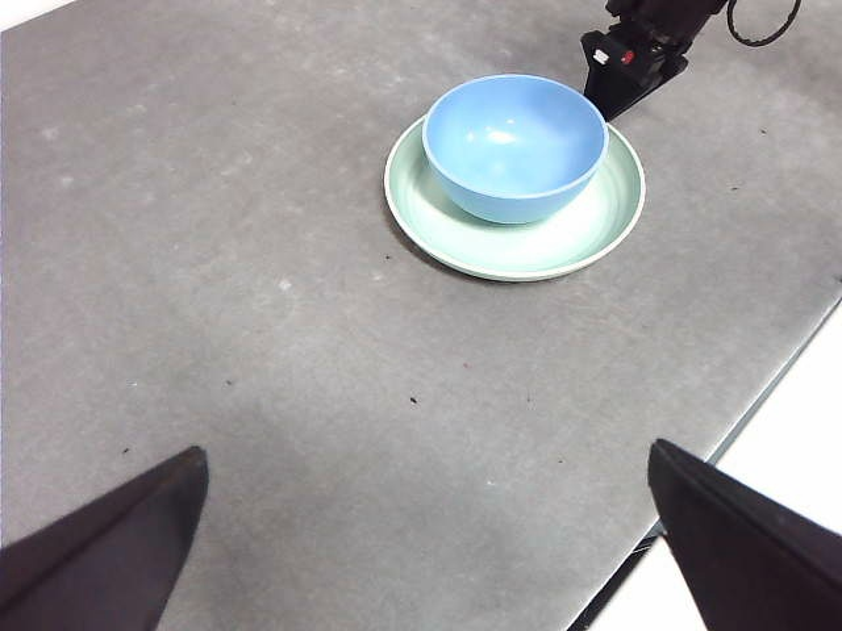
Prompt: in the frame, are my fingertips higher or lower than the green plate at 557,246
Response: lower

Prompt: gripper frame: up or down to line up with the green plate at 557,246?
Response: down

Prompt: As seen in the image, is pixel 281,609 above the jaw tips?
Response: no

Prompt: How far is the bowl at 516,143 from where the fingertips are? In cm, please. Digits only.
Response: 42

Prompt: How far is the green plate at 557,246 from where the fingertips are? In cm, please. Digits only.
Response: 34

